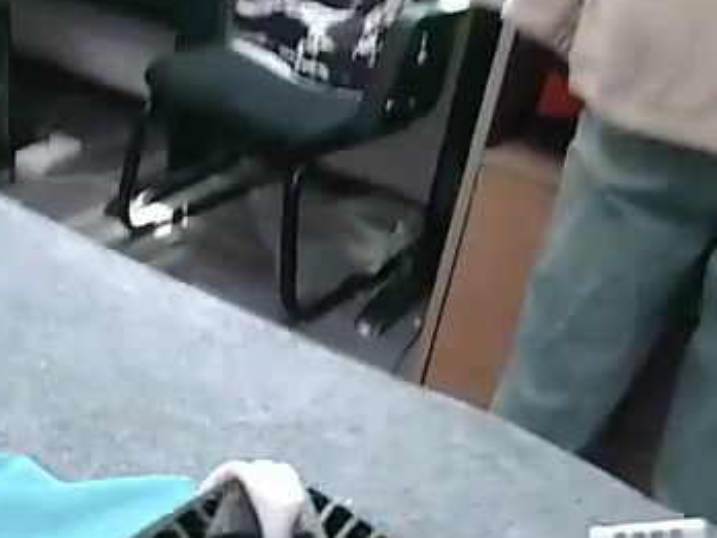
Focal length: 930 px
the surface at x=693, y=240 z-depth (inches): 34.7
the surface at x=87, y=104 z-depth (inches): 98.0
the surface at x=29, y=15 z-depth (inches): 91.7
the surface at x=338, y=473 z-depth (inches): 15.7
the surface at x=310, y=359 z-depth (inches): 18.5
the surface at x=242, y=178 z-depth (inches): 83.9
